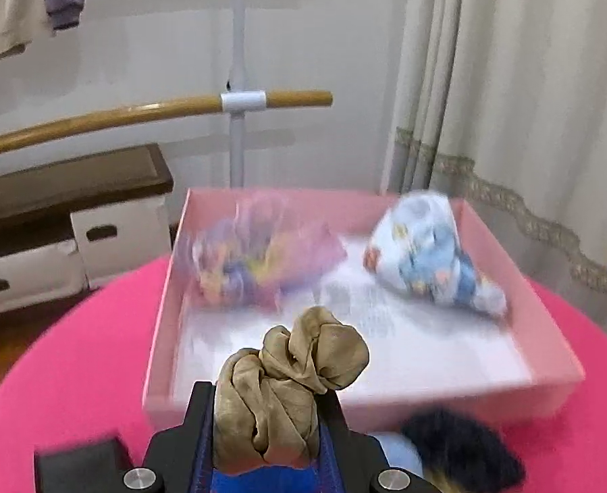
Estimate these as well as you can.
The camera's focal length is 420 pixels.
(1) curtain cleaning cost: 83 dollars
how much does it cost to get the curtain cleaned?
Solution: getting the curtain cleaned costs 83 dollars.
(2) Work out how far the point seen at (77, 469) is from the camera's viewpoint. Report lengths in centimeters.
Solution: 18.5 centimetres
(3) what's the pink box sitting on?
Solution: the pink box is sitting on a bright pink round-edged table.
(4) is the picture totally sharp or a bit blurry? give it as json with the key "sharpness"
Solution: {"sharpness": "a bit blurry"}
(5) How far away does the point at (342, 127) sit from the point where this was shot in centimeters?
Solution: 184.9 centimetres
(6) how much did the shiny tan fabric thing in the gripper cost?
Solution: can't tell from the photo
